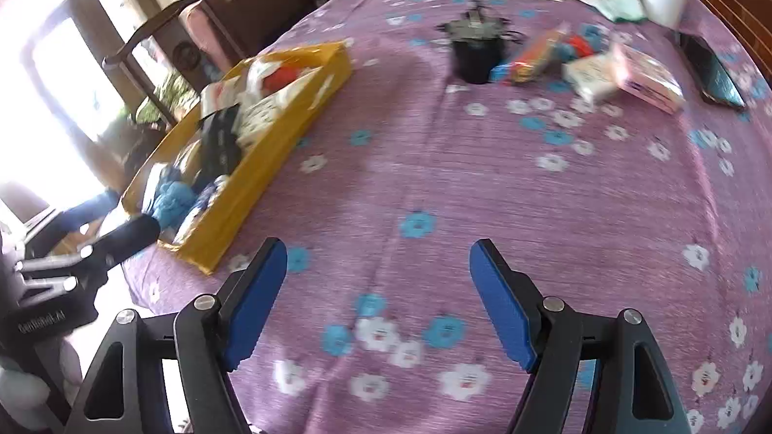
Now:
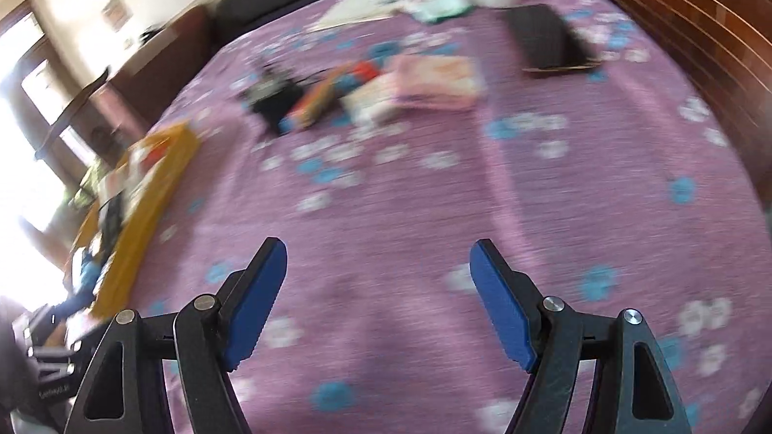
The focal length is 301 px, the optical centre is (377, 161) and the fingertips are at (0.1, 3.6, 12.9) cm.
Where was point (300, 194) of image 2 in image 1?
[528, 150]
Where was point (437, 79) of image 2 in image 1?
[655, 77]
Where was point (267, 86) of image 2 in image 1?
[478, 27]
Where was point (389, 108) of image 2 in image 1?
[613, 89]
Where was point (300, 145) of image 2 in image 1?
[511, 99]
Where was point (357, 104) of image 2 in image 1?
[579, 75]
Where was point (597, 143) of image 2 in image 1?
[749, 172]
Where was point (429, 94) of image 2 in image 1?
[650, 88]
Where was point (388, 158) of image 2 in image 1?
[614, 136]
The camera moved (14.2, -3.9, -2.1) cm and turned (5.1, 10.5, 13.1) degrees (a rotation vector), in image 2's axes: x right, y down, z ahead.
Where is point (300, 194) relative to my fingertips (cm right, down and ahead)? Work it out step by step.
Same point in image 1: (528, 150)
Lens distortion: too large to triangulate
Depth ≈ 25.5 cm
Right of the camera ≈ -6.7 cm
Down from the camera ≈ 2.8 cm
Offset = (right, down, depth) − fingertips = (-6.7, 2.8, 25.5) − (0.1, 3.6, 12.9) = (-6.8, -0.8, 12.6) cm
Between the fingers? no
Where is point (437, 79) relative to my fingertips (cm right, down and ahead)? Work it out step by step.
Same point in image 1: (655, 77)
Lens distortion: too large to triangulate
Depth ≈ 24.1 cm
Right of the camera ≈ 5.0 cm
Down from the camera ≈ -6.9 cm
Offset = (right, down, depth) − fingertips = (5.0, -6.9, 24.1) − (0.1, 3.6, 12.9) = (4.9, -10.5, 11.2) cm
Between the fingers? no
